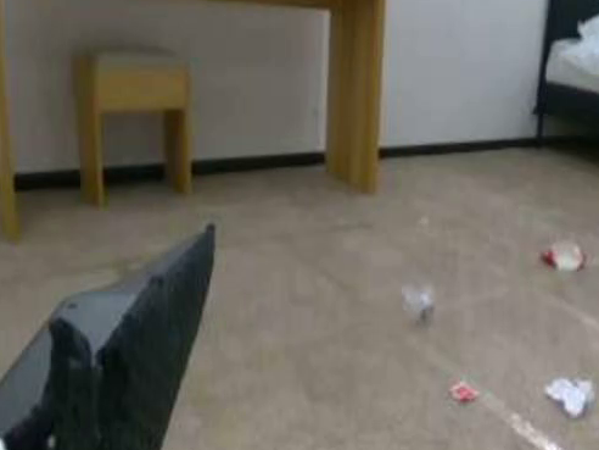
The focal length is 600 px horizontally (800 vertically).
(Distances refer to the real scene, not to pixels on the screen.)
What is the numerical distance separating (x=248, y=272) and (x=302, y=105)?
114.3 centimetres

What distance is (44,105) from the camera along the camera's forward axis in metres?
2.342

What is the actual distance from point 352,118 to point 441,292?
1.011m

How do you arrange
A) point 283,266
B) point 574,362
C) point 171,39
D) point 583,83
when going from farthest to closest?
point 583,83, point 171,39, point 283,266, point 574,362

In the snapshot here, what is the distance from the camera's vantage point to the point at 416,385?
4.238ft

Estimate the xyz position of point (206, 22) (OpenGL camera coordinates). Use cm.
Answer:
(-36.6, 62.0, -255.2)

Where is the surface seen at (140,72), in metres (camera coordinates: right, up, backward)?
(-0.546, 0.402, -2.234)

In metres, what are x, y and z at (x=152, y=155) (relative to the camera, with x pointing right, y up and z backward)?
(-0.577, 0.209, -2.545)

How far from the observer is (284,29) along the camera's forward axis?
270.8 cm

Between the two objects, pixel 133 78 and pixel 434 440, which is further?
pixel 133 78

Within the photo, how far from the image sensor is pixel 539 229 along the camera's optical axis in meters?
2.235

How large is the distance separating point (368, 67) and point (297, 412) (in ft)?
4.901

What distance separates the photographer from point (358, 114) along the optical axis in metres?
2.538

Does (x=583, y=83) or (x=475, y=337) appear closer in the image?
(x=475, y=337)

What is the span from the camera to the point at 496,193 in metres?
2.651

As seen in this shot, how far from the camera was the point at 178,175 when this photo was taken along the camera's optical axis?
2442 mm

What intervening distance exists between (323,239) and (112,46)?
1.012 meters

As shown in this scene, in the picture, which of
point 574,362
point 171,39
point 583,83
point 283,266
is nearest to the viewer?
point 574,362

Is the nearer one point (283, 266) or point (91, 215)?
point (283, 266)

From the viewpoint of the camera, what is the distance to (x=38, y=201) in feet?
7.419

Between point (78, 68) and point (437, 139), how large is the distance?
70.19 inches

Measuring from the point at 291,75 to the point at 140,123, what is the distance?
26.64 inches

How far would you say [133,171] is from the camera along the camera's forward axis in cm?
252.4
